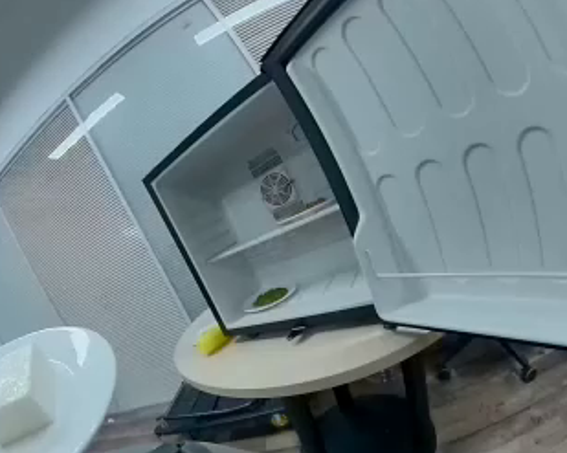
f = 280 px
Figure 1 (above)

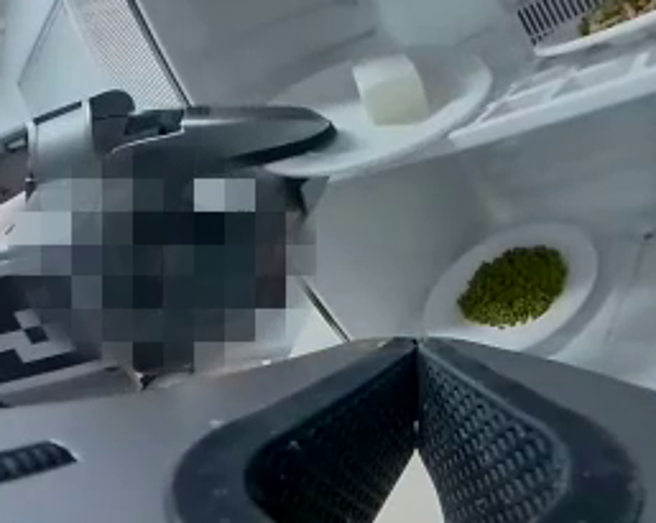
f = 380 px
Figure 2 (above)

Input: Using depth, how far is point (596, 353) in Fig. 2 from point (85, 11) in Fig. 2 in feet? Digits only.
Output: 8.1
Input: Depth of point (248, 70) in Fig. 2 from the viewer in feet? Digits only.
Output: 0.9
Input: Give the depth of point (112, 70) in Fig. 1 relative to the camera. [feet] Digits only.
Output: 5.2
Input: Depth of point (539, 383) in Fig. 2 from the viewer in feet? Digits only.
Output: 0.3
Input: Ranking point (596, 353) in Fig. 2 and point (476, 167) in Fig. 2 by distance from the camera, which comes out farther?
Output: point (476, 167) in Fig. 2
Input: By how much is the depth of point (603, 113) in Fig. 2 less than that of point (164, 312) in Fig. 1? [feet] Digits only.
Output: 4.7
